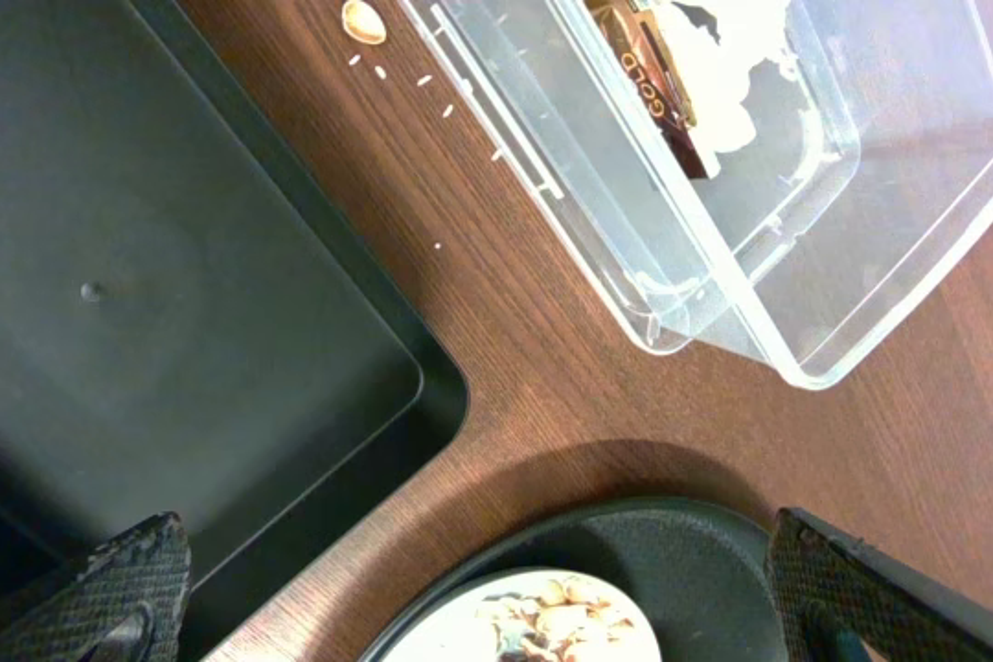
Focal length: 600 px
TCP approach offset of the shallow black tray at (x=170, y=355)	148 mm
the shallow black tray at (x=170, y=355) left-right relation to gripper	left
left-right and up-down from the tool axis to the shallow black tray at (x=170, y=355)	left 131 mm; down 46 mm
